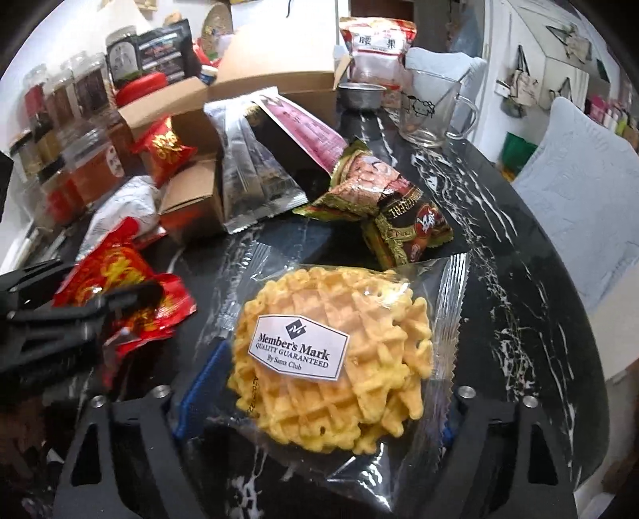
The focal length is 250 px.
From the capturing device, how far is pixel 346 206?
0.444ft

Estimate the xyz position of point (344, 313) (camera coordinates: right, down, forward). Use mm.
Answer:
(11, 16, 93)

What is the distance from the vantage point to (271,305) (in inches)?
4.16

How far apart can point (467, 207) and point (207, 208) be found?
231 millimetres

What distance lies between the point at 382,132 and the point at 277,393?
372mm

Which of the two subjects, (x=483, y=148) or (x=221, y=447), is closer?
(x=221, y=447)

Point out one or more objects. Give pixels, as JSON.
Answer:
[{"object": "dark marbled table", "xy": [531, 280]}]

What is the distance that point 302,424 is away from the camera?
8.0 cm

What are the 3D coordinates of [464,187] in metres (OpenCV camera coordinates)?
(0.166, -0.095, 0.225)

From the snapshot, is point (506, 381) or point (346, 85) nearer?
point (506, 381)

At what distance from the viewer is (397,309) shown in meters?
0.093

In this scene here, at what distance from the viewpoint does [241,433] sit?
9.7cm

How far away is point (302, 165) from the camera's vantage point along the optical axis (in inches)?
9.20

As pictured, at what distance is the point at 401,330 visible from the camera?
0.286ft

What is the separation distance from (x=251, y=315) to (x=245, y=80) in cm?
43.9

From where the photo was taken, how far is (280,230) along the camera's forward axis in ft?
0.605

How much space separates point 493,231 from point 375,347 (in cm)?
18.3

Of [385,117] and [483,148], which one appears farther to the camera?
[483,148]
